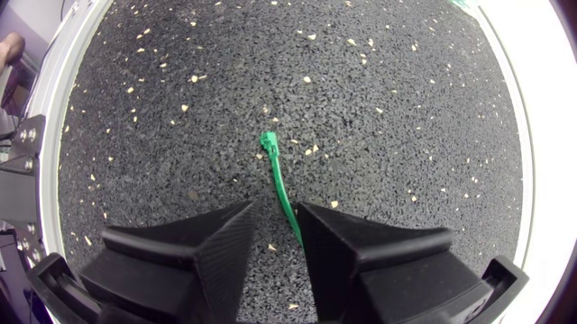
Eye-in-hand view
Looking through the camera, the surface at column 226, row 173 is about 11.7 cm away.
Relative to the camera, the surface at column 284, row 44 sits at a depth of 13.3 cm.
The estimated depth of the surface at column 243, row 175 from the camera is 11.8 cm.
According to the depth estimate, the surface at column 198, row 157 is 11.8 cm from the camera.
